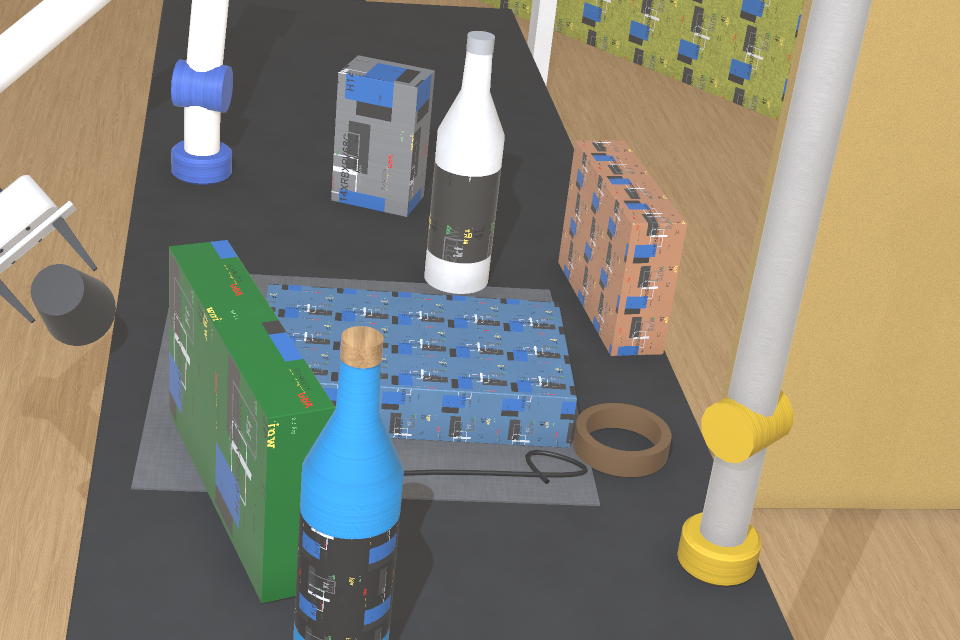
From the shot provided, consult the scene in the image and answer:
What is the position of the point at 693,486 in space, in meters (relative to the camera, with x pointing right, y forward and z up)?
(0.208, 1.486, -0.162)

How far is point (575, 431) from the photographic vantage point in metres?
1.515

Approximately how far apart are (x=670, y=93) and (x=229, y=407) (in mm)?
3734

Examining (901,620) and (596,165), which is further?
(901,620)

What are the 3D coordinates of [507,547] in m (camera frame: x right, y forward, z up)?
(0.025, 1.374, -0.205)

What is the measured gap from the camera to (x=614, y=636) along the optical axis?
128.3cm

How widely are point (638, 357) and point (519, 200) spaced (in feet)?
1.321

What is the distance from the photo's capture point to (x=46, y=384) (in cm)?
305.1

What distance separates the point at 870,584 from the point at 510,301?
4.556 ft

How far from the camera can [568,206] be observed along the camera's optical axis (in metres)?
1.824

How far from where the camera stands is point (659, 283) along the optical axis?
1.652 m

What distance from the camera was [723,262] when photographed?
3.830 m

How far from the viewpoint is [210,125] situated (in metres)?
1.941

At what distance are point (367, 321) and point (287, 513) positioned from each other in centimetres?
37.8

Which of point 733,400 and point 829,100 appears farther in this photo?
point 733,400

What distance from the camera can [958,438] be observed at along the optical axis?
289.3 cm

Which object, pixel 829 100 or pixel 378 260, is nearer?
pixel 829 100

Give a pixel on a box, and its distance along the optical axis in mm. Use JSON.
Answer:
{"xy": [445, 361], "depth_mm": 1524}
